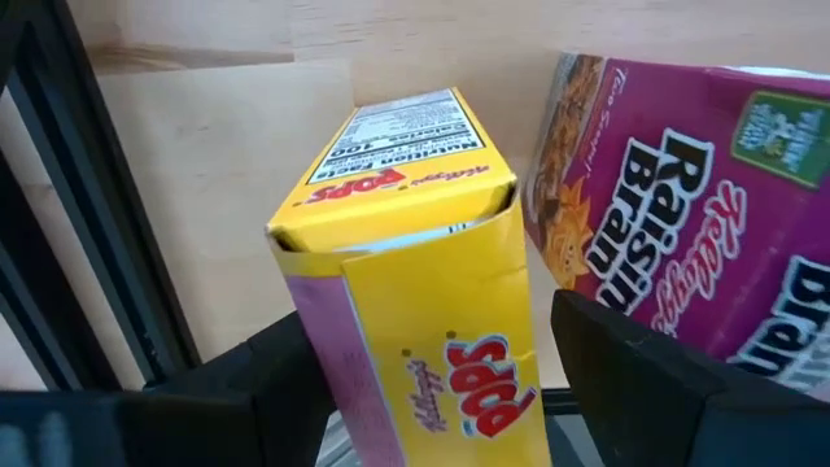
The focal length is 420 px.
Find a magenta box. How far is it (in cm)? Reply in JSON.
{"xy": [686, 222], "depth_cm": 8.8}
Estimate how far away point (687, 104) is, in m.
0.091
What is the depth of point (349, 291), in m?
0.069
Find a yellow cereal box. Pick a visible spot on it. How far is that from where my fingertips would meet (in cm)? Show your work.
Where the fingertips would meet: at (456, 310), depth ≈ 11.0 cm
Yellow cereal box: at (415, 271), depth ≈ 6.7 cm
Ahead = object depth - fingertip depth = 6.7 - 11.0 = -4.3 cm
Right of the fingertips ≈ -1.0 cm
Down from the fingertips ≈ -1.4 cm
Distance = √(ahead² + right² + down²) = √((-4.3)² + (-1.0)² + (-1.4)²) = 4.6 cm
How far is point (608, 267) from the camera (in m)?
0.115
